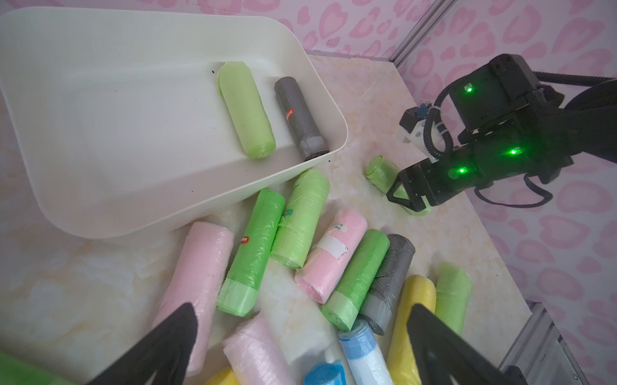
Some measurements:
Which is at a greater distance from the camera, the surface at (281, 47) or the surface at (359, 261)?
The surface at (281, 47).
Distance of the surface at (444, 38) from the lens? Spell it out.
Sixty centimetres.
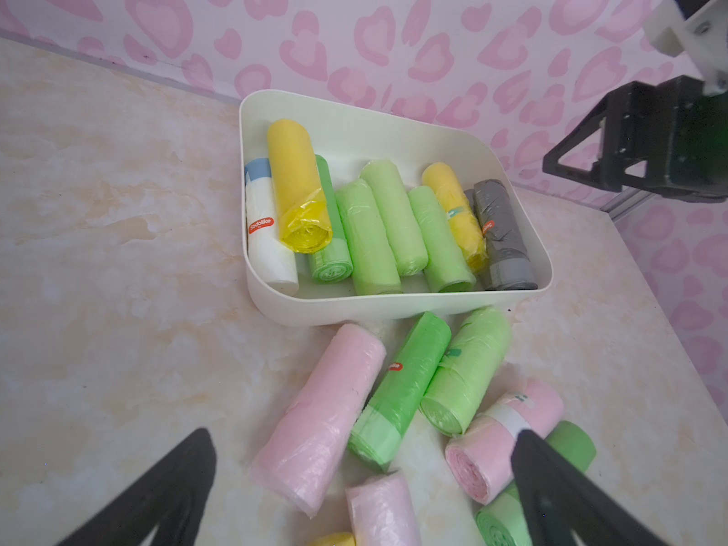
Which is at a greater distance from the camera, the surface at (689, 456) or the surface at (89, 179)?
The surface at (689, 456).
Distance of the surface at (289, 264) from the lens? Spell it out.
Twenty-nine centimetres.
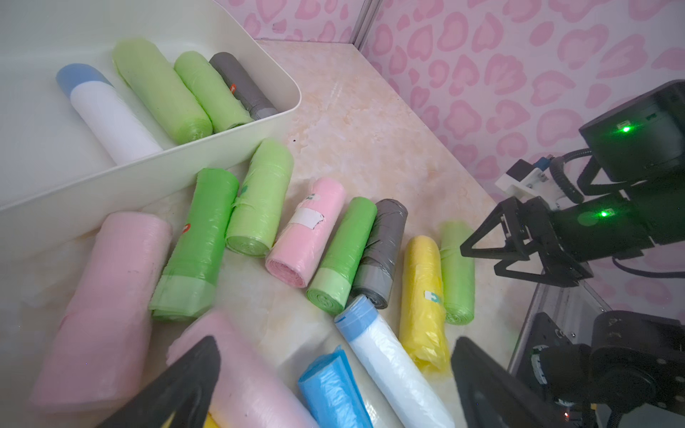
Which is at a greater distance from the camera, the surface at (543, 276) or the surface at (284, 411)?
The surface at (543, 276).
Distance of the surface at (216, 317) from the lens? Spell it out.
Nineteen centimetres.
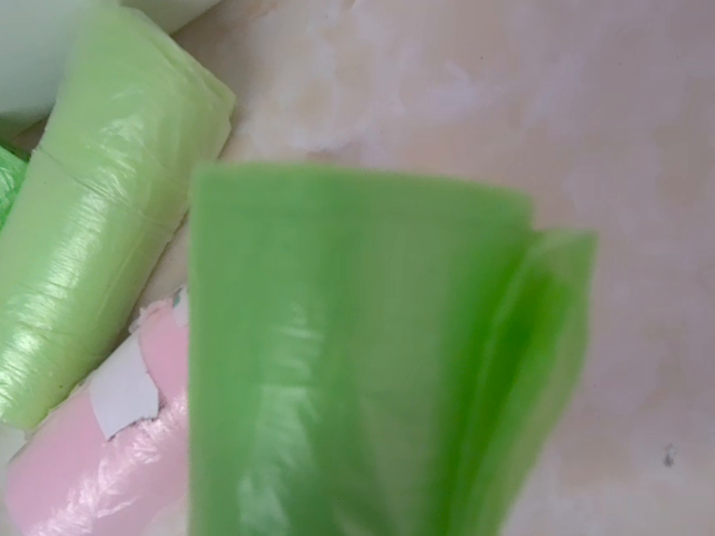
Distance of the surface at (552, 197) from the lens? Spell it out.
Nineteen centimetres.
